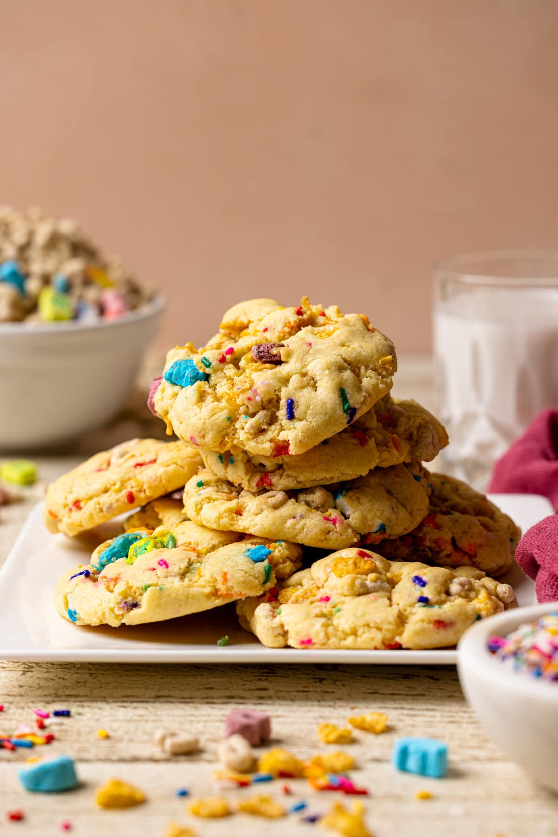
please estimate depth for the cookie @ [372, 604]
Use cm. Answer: 42.5 centimeters
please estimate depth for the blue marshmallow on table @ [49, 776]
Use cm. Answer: 38.1 centimeters
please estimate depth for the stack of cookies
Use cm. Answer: 45.1 centimeters
